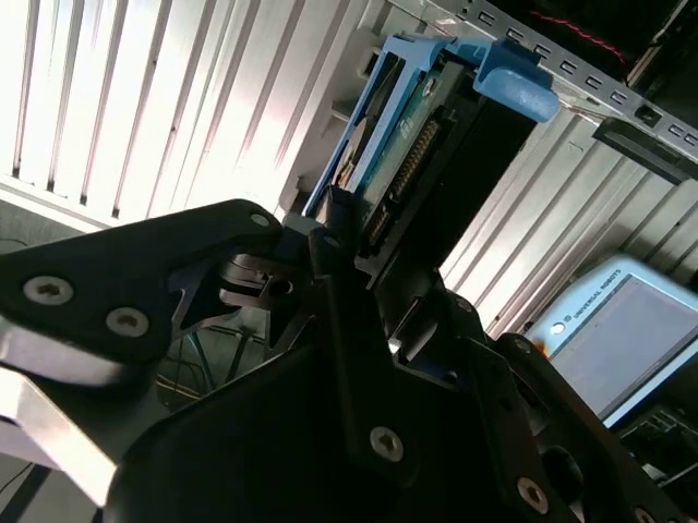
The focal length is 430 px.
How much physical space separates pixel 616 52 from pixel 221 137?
0.38 m

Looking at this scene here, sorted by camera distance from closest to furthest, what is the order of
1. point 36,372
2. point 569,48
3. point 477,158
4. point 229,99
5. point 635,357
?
1. point 36,372
2. point 477,158
3. point 569,48
4. point 229,99
5. point 635,357

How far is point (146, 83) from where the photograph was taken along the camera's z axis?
0.47m

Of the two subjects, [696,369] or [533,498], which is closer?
[533,498]

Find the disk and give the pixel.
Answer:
(420,143)

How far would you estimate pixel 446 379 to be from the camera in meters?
0.10

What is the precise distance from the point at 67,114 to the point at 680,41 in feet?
2.12

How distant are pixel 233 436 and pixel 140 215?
54.1cm

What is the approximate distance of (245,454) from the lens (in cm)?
6.1

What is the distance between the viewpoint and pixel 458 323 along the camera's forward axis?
0.12 metres

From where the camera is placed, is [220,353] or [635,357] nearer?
[635,357]

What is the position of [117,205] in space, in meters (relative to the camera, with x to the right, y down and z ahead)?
(-0.285, -0.067, 0.533)

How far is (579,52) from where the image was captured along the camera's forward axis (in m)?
0.30

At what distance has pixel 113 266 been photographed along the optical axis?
7.7cm

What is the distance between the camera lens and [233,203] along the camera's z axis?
11.1cm

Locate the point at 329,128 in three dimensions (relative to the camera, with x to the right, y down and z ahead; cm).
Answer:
(-1.9, -14.3, 47.1)

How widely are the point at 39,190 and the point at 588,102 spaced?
59.5 cm

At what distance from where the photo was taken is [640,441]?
68.93 inches
